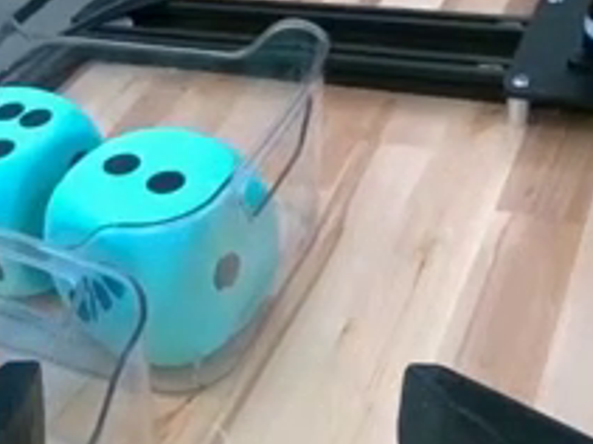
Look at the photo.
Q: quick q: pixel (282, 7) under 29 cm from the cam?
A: no
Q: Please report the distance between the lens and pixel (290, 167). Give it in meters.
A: About 0.422 m.
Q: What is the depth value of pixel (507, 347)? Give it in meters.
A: It's roughly 0.423 m from the lens.
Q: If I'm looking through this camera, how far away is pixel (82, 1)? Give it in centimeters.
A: Close to 288.2 cm.
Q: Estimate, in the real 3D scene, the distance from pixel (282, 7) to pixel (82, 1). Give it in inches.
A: My estimate is 93.5 in.
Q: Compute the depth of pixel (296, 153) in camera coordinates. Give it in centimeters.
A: 42.7 cm, roughly.
